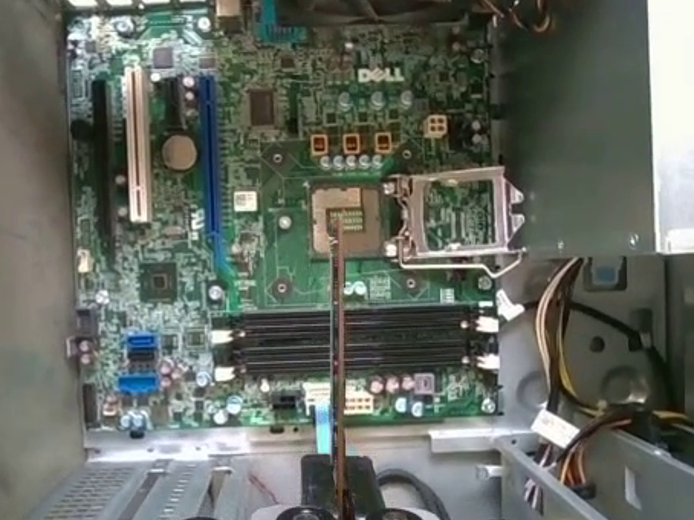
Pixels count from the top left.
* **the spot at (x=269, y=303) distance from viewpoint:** 350 mm
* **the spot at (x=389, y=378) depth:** 352 mm
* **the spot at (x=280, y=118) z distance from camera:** 352 mm
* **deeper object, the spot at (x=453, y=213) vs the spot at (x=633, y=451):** the spot at (x=453, y=213)
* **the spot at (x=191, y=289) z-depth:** 346 mm
